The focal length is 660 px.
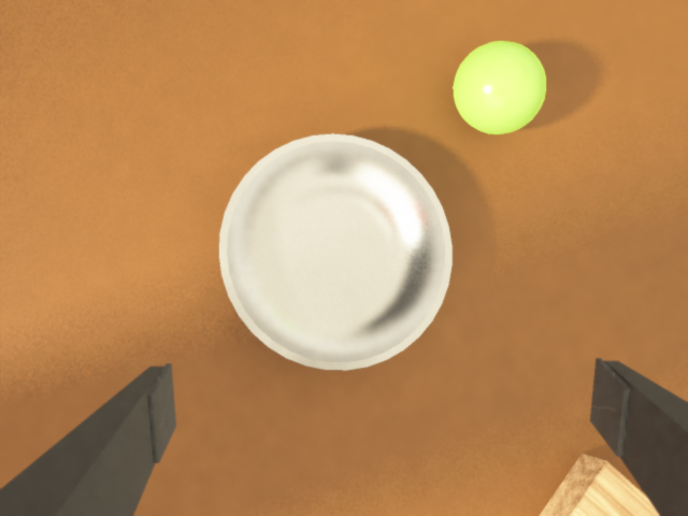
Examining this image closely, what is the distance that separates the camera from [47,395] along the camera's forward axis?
10.18 inches

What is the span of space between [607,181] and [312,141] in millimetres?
150

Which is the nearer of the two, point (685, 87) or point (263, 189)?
point (263, 189)

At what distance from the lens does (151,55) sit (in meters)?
0.282

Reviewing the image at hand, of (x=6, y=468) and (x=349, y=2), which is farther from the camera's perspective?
(x=349, y=2)

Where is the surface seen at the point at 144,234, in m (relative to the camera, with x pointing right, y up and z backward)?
(-0.082, 0.009, -0.273)

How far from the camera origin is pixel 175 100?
0.282m

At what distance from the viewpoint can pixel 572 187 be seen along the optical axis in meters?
0.317

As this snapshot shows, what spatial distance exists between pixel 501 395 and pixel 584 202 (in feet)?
0.330

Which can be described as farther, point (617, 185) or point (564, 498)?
point (617, 185)

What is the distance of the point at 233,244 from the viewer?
26.4cm

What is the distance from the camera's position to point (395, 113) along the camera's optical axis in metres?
0.302

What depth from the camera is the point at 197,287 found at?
275mm

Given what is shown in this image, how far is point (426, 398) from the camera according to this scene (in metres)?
0.291

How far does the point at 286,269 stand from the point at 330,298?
2.2 cm

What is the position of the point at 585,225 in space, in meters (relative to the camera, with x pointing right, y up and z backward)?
(0.115, 0.016, -0.317)

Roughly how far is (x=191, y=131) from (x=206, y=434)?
126mm
